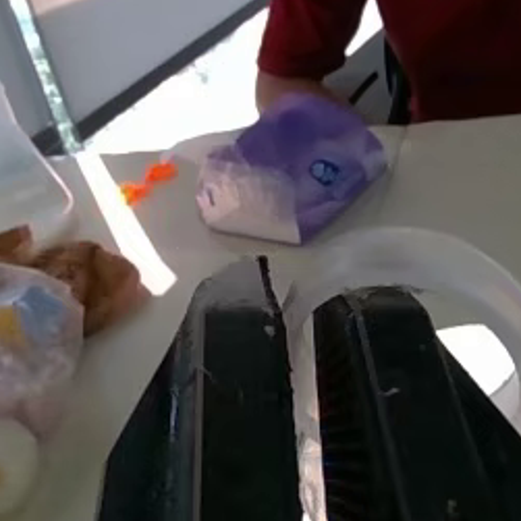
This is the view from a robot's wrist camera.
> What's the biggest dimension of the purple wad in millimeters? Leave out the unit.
140
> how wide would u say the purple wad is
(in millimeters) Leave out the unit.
89
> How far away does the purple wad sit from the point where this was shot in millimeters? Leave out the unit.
596
